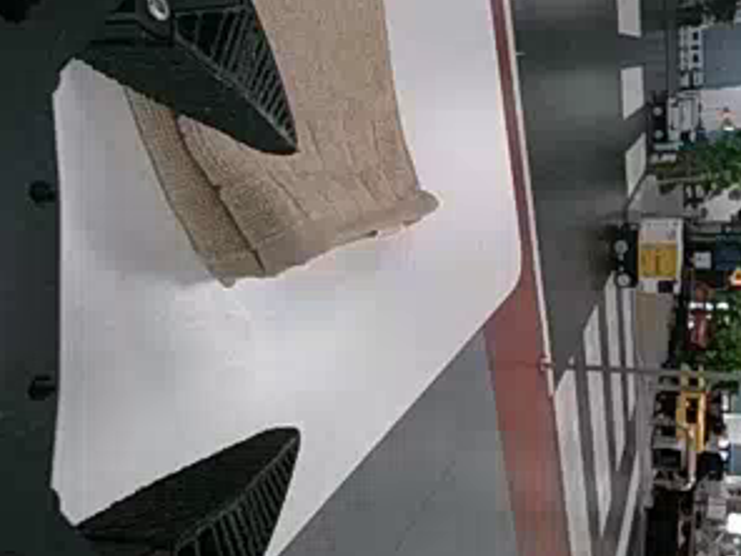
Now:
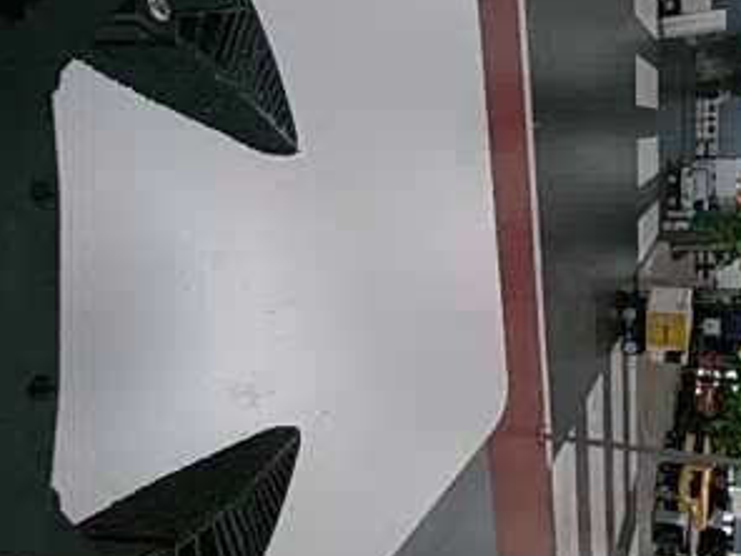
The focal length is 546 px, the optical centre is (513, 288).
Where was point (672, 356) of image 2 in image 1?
[664, 286]
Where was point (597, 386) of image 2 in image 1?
[592, 318]
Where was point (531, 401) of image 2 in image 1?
[531, 333]
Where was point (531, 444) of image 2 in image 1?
[533, 374]
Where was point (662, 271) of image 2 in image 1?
[651, 205]
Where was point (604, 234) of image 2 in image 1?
[591, 170]
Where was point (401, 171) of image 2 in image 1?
[415, 21]
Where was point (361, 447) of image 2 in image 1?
[401, 275]
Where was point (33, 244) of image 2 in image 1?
on the gripper
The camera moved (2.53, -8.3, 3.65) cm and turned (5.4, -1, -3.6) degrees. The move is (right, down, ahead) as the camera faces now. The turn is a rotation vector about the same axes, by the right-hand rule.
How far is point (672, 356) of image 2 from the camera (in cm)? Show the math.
In image 1: (664, 286)
Lens distortion: small
With the camera's turn undone = (664, 286) rotated by (-5.4, 1, 3.6) degrees = (673, 348)
Parallax in y = 348 - 356 = -8 px, too small to triangulate
Depth: about 548.8 cm
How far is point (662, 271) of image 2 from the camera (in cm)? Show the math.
In image 1: (651, 205)
Lens distortion: small
With the camera's turn undone = (651, 205) rotated by (-5.4, 1, 3.6) degrees = (663, 266)
Parallax in y = 266 - 271 = -5 px, too small to triangulate
Depth: about 797.4 cm
